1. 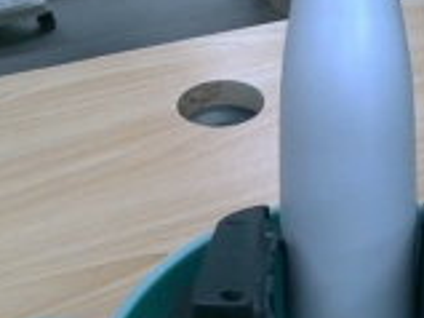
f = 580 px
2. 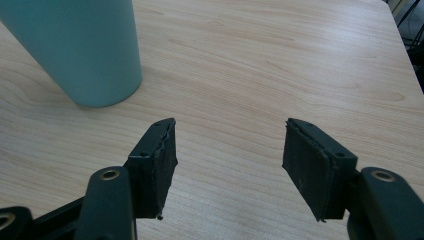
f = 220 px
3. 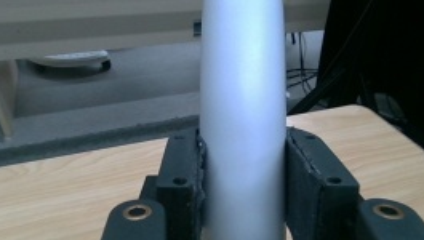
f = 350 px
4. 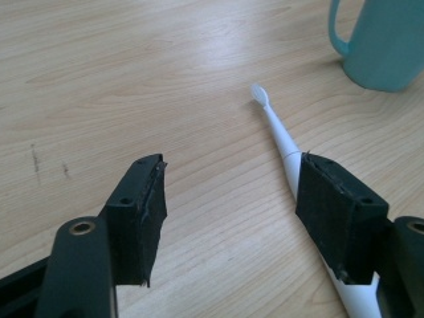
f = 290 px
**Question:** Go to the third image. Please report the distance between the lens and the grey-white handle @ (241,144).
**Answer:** 0.090 m

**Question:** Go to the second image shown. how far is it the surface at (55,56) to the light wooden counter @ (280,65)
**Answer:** 0.203 m

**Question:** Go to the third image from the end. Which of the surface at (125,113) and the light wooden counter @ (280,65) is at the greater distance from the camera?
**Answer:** the light wooden counter @ (280,65)

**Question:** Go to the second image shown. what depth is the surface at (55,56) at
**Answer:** 0.142 m

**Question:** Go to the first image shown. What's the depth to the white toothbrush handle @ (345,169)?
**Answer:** 0.084 m

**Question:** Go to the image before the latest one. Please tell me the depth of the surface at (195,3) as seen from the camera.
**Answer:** 1.344 m

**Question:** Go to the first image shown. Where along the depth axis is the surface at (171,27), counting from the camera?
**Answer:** 1.725 m

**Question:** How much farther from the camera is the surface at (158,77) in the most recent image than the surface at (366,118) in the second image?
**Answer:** 0.094 m

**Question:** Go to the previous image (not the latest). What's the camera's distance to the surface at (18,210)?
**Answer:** 0.349 m

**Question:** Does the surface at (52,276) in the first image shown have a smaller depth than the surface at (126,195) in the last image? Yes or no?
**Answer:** no

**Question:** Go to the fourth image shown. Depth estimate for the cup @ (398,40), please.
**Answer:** 0.250 m

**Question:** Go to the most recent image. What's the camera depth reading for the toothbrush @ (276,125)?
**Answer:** 0.247 m

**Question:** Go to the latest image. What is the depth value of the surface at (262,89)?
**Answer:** 0.265 m

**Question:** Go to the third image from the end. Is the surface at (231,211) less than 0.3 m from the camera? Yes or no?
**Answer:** yes

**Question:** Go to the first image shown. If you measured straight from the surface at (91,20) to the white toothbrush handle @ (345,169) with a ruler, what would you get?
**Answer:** 1.792 m

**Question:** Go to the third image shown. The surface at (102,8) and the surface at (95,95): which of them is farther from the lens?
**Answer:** the surface at (95,95)

